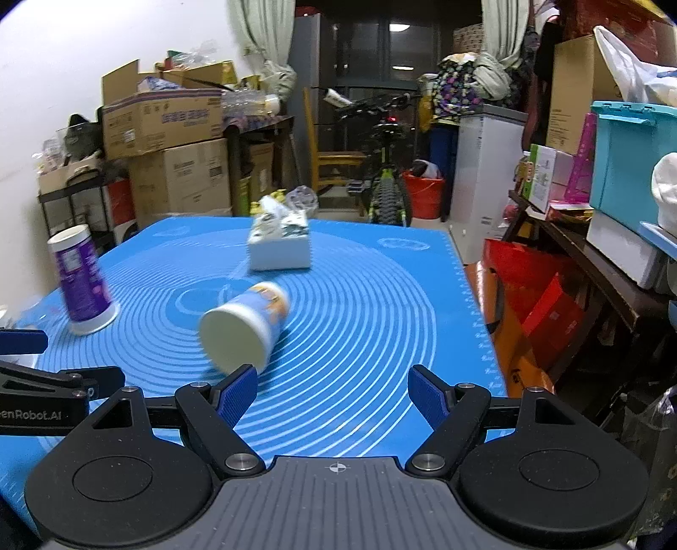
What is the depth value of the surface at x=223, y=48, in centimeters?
About 151.3 centimeters.
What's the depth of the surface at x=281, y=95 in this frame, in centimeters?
About 168.3 centimeters.
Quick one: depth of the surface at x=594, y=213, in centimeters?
The depth is 55.7 centimeters.
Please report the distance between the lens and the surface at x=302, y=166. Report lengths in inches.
It's about 85.6 inches away.
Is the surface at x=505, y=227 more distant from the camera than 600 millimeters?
Yes.
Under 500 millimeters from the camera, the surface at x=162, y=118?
No.
